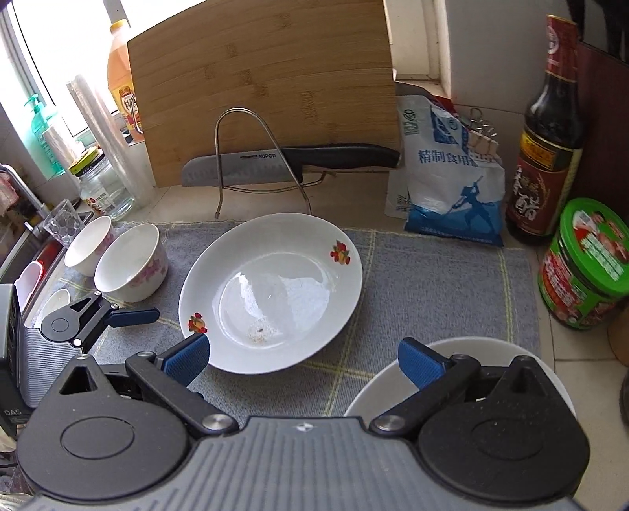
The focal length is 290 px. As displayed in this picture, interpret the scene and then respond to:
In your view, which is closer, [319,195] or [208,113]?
[208,113]

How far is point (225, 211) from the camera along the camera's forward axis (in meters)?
0.416

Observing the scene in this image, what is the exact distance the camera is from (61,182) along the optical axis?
0.659m

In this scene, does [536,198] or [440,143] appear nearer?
[536,198]

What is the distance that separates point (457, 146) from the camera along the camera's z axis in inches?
10.41

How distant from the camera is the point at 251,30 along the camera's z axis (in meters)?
0.255

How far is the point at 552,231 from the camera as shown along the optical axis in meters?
0.235

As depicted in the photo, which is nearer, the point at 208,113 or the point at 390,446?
the point at 390,446

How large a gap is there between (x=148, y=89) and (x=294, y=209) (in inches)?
11.17

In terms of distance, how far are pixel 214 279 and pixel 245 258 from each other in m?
0.043

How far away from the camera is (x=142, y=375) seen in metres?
0.073

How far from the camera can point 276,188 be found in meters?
0.420

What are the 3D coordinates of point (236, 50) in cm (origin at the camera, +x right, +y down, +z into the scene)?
(-8.1, -25.5, 27.2)

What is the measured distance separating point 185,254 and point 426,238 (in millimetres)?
303

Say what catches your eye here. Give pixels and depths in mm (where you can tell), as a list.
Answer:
- cloth [433, 283]: 264 mm
- green-lidded jar [586, 267]
- plate [275, 291]: 296 mm
- dark vinegar bottle [547, 157]

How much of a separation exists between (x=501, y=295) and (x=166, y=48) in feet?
1.632

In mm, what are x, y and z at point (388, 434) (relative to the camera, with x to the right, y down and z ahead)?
(18, 35, 52)

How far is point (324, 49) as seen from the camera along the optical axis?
25.2cm
